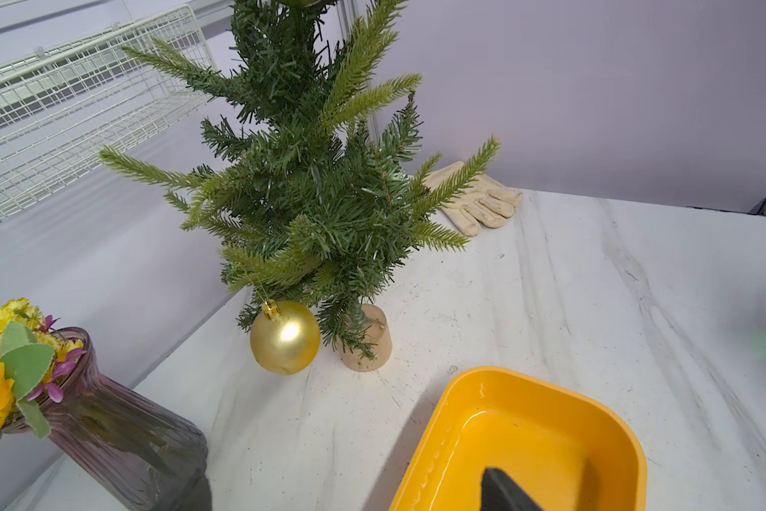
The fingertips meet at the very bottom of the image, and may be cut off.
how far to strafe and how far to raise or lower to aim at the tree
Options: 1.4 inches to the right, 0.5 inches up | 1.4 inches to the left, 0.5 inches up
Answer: 1.4 inches to the left, 0.5 inches up
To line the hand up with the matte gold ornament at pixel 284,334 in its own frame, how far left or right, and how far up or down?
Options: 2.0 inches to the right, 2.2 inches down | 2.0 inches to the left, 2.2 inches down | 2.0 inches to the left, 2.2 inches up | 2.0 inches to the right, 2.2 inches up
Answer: 2.0 inches to the left, 2.2 inches down
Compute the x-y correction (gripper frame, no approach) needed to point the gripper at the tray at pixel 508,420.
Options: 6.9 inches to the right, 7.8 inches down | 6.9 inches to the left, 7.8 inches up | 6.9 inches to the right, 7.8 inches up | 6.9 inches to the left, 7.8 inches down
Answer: 6.9 inches to the right, 7.8 inches down
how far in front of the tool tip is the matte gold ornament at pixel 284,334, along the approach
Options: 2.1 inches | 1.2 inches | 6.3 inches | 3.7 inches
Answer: 6.3 inches
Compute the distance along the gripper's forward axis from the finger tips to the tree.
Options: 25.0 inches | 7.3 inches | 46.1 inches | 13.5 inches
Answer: 7.3 inches
